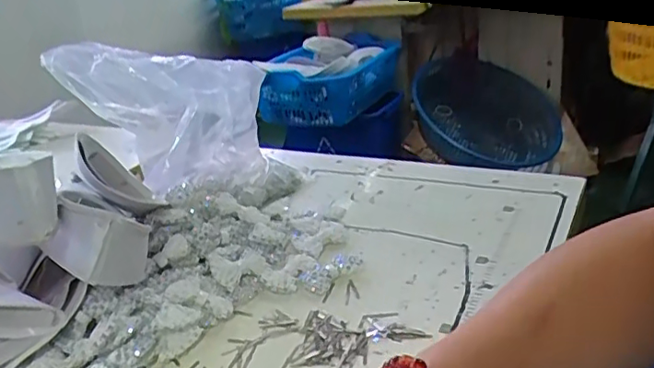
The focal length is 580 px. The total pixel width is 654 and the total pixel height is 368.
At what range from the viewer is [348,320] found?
47.0cm

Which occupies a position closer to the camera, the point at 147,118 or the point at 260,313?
the point at 260,313

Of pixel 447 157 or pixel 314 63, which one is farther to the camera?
pixel 447 157

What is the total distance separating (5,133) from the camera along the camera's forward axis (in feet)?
2.90

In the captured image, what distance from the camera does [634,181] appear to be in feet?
7.10

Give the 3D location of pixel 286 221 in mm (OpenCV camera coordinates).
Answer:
(-42, 39, 612)

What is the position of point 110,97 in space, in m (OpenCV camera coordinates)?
(-0.244, -0.098, 0.655)

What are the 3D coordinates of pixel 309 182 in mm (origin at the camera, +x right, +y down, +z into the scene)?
(-21, -2, 714)

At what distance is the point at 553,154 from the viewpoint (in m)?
2.14

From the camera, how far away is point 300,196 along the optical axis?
26.59 inches

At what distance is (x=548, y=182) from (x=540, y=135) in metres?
1.52

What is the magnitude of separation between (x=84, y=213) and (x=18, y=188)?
50 millimetres

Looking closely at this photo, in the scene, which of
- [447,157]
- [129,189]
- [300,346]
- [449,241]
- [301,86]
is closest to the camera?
[300,346]

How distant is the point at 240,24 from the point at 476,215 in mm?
2344

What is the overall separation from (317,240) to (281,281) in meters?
0.07

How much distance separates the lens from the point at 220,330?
0.48 metres

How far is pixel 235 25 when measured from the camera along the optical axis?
2748 millimetres

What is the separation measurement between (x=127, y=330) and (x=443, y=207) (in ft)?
1.11

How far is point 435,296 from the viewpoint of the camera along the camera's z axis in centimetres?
48.4

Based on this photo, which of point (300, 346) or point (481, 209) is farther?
point (481, 209)

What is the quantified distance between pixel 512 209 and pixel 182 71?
38.9cm

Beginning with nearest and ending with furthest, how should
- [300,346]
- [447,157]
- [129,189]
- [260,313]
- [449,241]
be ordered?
[300,346], [260,313], [449,241], [129,189], [447,157]

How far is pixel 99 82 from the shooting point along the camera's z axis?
2.139 ft
